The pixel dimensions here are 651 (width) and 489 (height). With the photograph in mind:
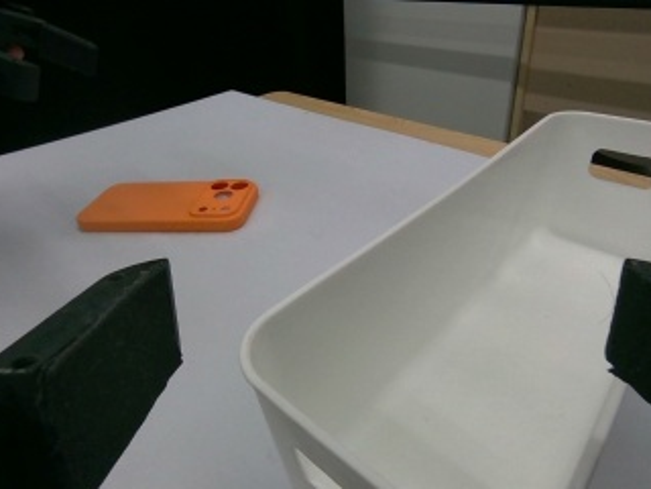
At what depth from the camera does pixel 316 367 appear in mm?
174

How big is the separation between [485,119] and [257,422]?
1508mm

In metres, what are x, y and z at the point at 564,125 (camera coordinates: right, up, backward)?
(0.157, 0.078, -0.280)

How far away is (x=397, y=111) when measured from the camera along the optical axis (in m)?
1.725

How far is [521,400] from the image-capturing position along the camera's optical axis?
213mm

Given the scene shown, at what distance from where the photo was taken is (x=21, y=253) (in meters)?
0.375

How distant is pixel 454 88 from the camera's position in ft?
4.999

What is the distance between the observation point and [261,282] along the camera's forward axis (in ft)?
1.035

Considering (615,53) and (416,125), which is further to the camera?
(615,53)

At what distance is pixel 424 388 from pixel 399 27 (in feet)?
5.221

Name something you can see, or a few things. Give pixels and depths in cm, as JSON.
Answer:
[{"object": "bin", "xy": [491, 306], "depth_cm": 26.8}, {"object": "phone case", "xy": [169, 206], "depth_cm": 39.8}]

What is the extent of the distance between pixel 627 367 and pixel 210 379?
0.687ft

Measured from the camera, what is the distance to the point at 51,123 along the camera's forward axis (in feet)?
3.437

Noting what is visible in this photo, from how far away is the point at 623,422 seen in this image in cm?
19.9

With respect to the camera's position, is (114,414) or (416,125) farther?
(416,125)

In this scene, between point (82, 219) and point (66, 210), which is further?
point (66, 210)

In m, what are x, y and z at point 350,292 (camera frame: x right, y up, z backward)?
(0.010, -0.019, -0.174)

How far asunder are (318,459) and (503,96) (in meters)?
1.534
